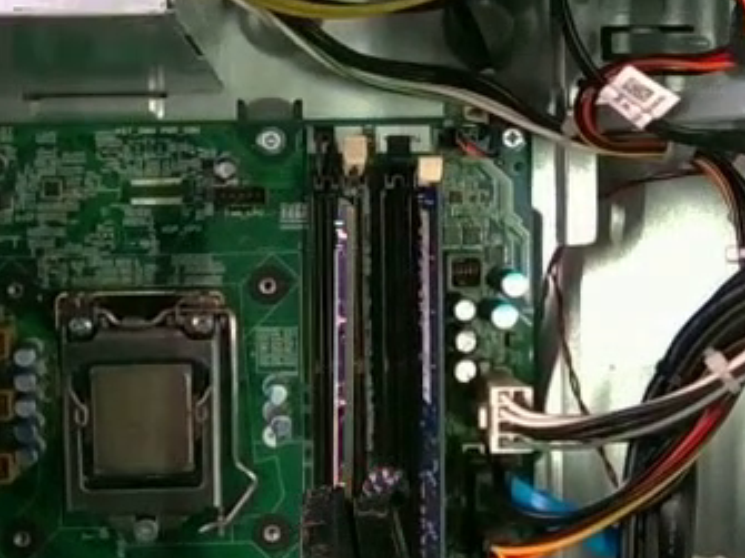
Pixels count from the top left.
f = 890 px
<question>Estimate the CPU socket's real width, not how big it looks in the image. Give it in inches. Roughly is fine.</question>
<answer>2 inches</answer>
<question>how far away is the motherboard from the camera in this shot
Give it in inches. Roughly is fine.</question>
<answer>10 inches</answer>
